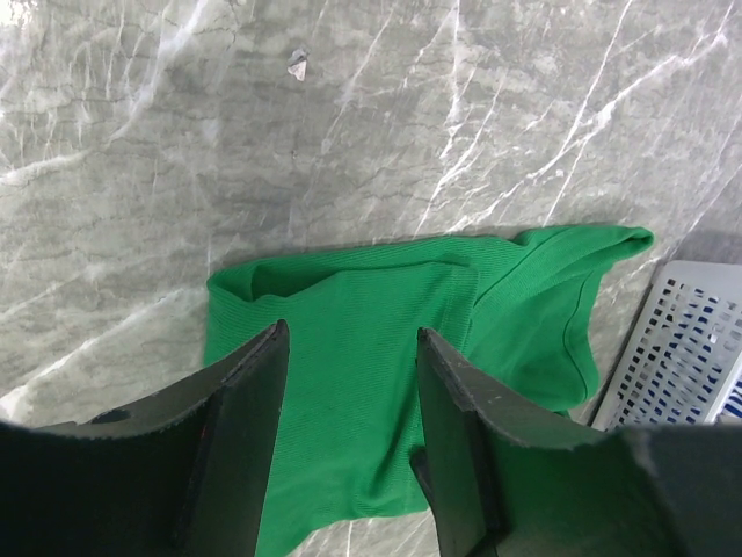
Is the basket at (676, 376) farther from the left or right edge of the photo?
left
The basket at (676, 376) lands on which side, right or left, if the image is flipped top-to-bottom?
right
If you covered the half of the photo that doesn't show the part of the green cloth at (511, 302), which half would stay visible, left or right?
right
